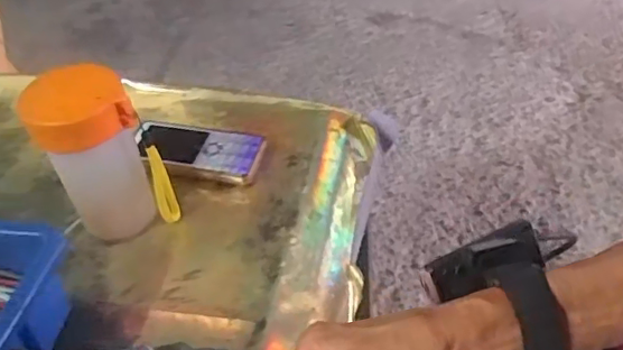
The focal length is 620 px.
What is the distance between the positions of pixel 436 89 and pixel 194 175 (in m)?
1.07

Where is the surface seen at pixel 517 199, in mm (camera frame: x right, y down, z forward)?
(406, 48, 1228)

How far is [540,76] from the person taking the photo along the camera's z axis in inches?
59.59

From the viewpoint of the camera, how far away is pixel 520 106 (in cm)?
144.4

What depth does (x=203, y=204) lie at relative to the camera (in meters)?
0.54

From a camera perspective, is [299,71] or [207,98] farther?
[299,71]

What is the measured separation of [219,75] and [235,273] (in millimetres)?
1226

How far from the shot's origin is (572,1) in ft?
5.76

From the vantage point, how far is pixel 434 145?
1363mm

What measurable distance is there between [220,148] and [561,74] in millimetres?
1199

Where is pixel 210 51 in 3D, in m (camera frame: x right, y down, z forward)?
(-0.278, -0.340, 1.708)

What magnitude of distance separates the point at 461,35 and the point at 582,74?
1.099ft

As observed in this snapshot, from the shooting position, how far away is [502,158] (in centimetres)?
131.5

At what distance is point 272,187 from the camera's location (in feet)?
1.77

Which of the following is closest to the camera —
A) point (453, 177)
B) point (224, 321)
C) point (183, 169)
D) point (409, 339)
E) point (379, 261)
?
point (409, 339)

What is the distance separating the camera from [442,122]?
142.3cm

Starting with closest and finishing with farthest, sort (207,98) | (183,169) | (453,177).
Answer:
(183,169), (207,98), (453,177)

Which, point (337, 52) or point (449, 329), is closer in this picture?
point (449, 329)

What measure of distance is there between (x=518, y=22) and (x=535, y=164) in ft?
1.82

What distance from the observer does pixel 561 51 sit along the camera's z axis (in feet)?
5.19

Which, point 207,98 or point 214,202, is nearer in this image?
point 214,202

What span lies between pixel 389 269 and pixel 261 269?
2.294 ft

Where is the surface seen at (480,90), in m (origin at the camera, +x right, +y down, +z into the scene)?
(0.407, -0.204, 1.502)
